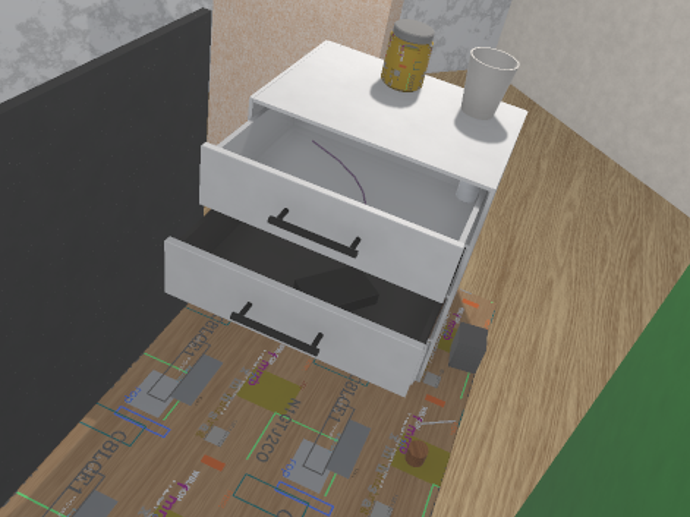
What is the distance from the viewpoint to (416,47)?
1000mm

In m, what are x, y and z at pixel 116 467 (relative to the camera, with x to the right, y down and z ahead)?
(-0.334, 0.307, 0.960)

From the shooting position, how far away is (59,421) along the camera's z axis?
131.8 cm

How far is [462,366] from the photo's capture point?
47.29 inches

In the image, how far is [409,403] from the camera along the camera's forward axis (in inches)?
44.50

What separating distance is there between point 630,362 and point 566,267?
5.012ft

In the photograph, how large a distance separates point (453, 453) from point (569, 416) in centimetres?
46.7

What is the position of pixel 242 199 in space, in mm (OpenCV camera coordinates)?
(-141, -81, 877)

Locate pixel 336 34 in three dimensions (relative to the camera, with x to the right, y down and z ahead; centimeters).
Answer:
(-2.8, -71.3, 199.7)

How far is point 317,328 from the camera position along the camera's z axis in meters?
0.845

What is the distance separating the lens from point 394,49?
3.326 feet

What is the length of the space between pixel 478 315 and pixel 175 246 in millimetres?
703

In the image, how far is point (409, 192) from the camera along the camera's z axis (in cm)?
102.6

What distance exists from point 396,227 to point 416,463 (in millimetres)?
438

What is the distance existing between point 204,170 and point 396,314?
353 millimetres

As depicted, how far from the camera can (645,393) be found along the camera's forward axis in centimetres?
112.8

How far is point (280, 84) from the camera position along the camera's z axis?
1.000 metres

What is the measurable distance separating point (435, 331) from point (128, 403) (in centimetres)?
52.0
